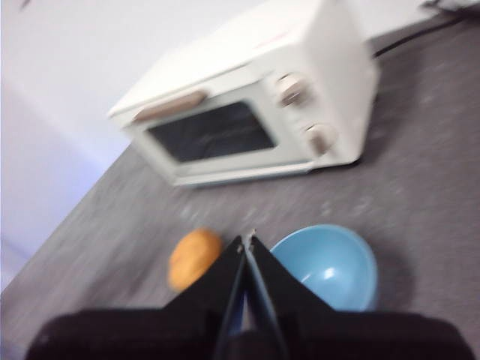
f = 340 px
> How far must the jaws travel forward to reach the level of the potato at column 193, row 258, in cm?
roughly 25.4 cm
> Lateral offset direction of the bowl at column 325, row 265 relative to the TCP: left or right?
right
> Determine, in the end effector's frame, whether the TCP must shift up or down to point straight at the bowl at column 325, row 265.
down
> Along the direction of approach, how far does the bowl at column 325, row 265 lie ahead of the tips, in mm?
roughly 195 mm
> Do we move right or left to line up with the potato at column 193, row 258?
left
